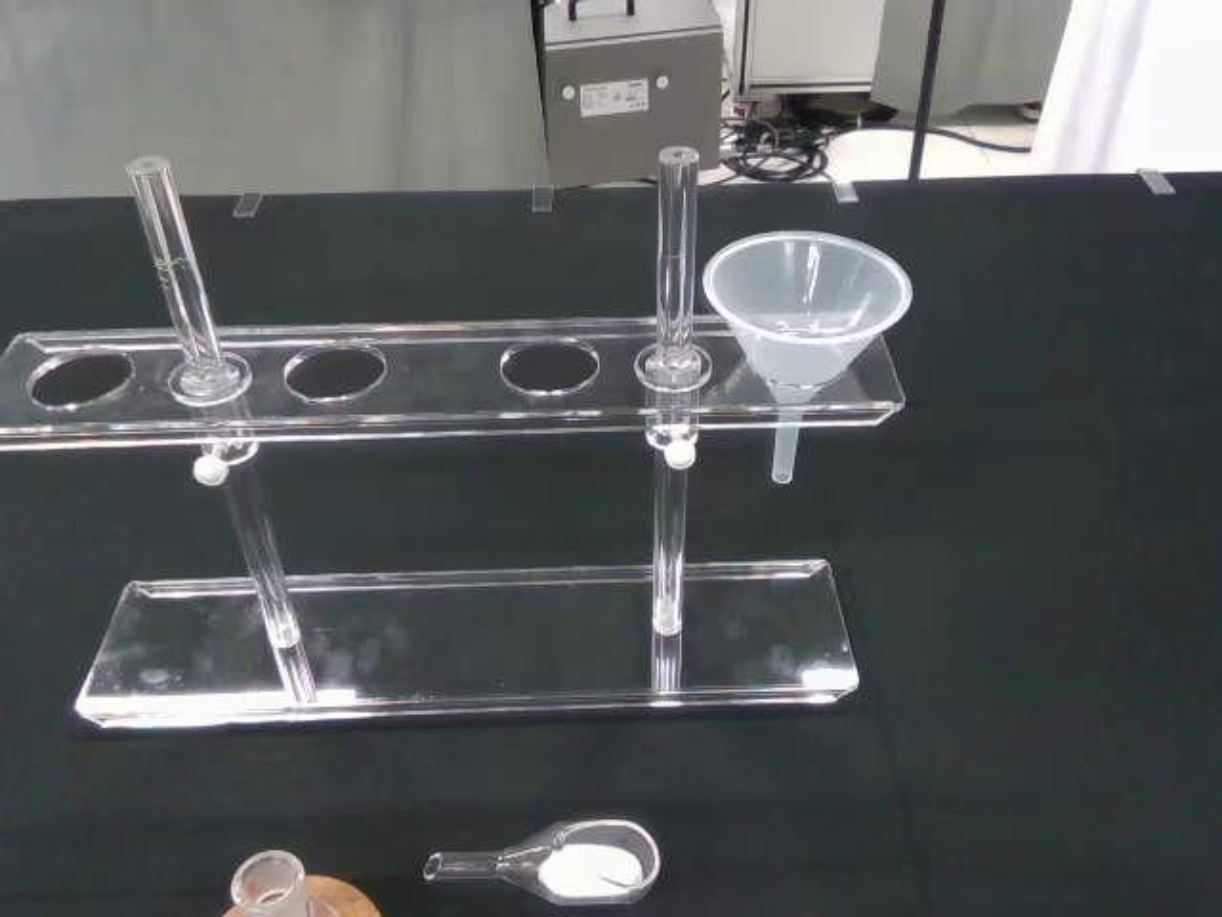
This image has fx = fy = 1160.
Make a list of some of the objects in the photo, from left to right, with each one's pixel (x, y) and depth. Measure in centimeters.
clear acrylic funnel stand: [264, 644], 64.0 cm
glass weighing scoop: [594, 862], 52.6 cm
gray metal box: [621, 88], 185.5 cm
white plastic funnel: [800, 306], 53.4 cm

